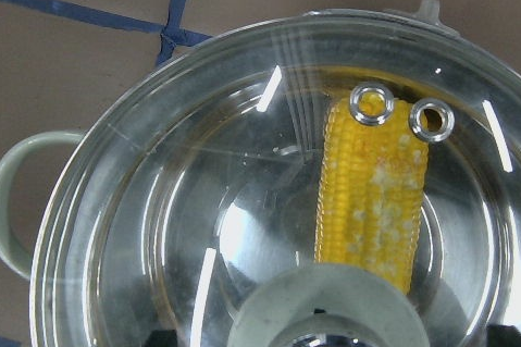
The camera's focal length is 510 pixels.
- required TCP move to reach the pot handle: 13 cm left; 1 cm up; 6 cm forward
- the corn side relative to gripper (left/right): Right
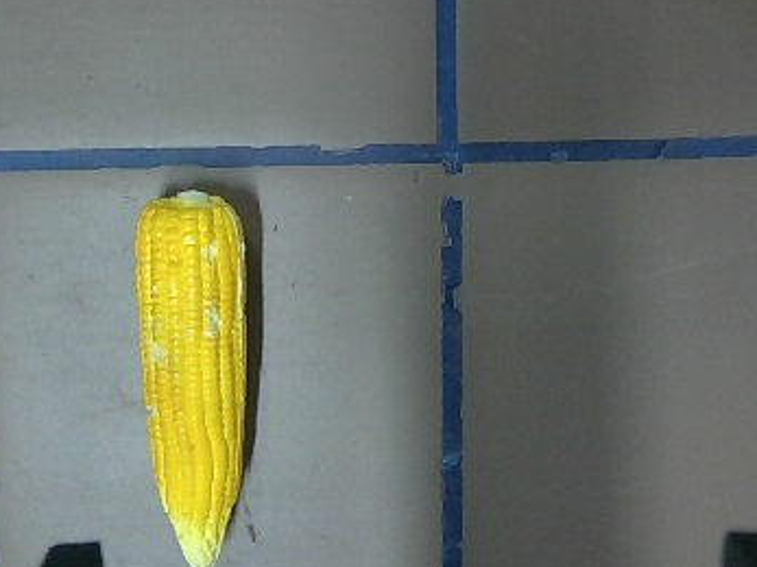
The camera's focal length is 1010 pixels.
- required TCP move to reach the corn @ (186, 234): 8 cm left; 1 cm up; 29 cm forward
